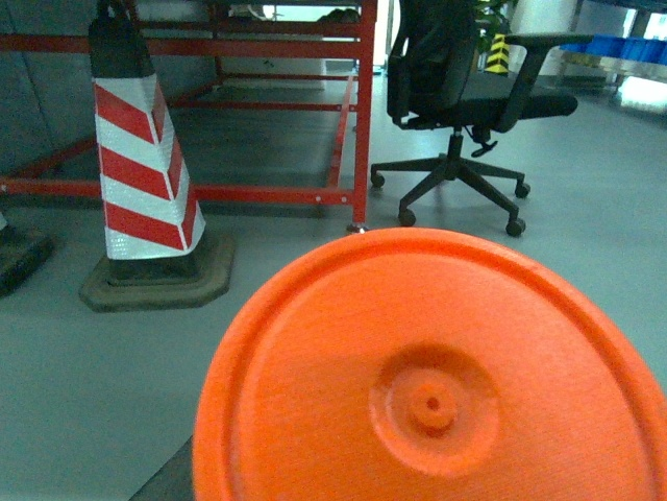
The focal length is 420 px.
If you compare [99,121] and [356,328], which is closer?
[356,328]

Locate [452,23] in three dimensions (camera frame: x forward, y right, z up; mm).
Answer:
(1164, 311, 660)

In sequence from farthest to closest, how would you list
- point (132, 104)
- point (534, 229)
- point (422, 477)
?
1. point (534, 229)
2. point (132, 104)
3. point (422, 477)

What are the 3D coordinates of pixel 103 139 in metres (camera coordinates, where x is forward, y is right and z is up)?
(0.941, -0.532, 0.272)

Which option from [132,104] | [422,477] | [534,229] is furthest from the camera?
[534,229]

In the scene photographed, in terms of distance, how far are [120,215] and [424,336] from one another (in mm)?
1075

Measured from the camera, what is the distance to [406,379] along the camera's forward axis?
0.081 metres

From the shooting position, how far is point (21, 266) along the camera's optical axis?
1.113 m

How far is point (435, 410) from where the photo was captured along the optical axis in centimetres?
7.7

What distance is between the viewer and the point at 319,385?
0.081 m

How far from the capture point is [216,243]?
1265mm

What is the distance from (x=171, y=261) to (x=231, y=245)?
22.8 centimetres

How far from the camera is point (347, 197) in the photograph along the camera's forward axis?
132.9 cm

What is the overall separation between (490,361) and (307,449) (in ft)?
0.127

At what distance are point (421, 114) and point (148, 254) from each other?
93.8cm

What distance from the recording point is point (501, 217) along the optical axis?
5.011ft

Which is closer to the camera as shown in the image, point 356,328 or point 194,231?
point 356,328

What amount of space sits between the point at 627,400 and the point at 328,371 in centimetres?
5.8

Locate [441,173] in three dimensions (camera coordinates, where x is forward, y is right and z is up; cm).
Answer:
(151.9, 36.1, 31.3)

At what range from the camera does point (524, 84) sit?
3.956ft

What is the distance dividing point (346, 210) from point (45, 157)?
50.50 inches

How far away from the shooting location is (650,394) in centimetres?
8.0

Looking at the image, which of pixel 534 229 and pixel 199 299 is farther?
pixel 534 229
